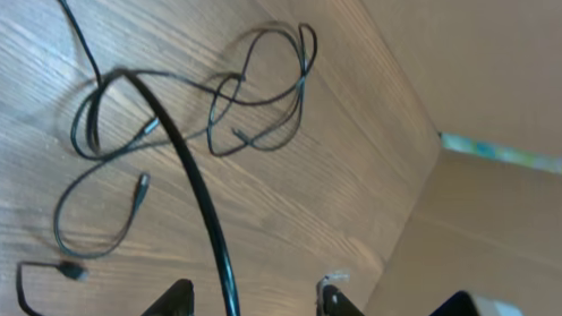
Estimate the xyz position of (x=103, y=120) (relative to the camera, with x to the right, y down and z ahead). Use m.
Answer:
(-0.207, -0.044, 0.419)

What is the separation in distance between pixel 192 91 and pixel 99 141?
0.447 feet

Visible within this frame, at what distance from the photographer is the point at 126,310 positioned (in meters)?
0.50

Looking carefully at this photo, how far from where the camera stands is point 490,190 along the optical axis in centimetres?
97.4

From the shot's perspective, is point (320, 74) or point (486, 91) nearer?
point (320, 74)

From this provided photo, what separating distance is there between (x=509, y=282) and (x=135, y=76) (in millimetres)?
907

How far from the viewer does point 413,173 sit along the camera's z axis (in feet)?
3.30

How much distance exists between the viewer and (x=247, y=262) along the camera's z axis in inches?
25.38

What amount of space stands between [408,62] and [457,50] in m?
0.12

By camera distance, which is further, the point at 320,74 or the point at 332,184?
the point at 332,184

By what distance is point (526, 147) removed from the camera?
0.90 metres

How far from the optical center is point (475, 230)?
37.41 inches

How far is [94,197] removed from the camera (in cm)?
43.2

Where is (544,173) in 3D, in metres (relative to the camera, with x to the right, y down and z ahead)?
(0.640, 0.039, 0.923)

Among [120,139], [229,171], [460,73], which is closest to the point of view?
[120,139]

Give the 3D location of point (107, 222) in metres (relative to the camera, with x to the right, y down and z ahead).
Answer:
(-0.220, 0.082, 0.450)

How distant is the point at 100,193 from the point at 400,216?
81.0 cm

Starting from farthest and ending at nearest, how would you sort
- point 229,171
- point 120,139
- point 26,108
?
point 229,171
point 120,139
point 26,108

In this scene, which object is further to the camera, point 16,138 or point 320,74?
point 320,74

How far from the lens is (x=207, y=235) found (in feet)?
1.86

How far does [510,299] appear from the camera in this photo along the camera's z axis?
847mm

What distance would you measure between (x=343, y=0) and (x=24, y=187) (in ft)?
1.85

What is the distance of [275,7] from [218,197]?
0.982ft
